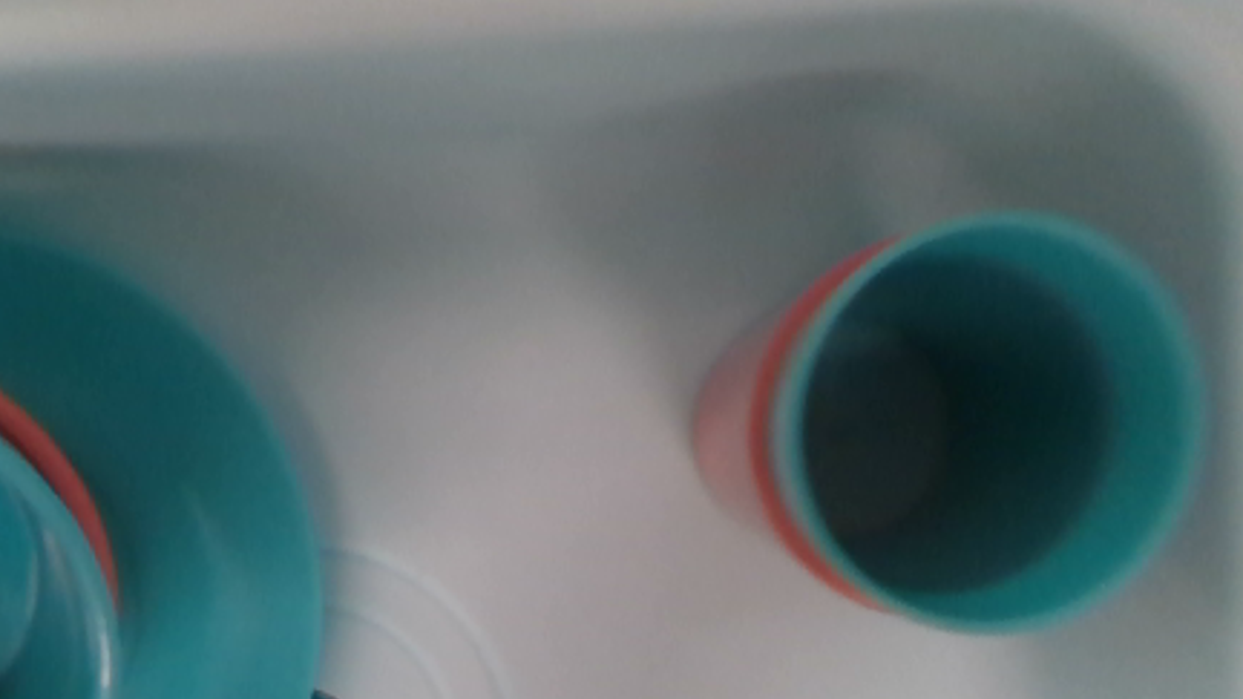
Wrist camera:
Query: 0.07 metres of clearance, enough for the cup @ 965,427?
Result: Yes.
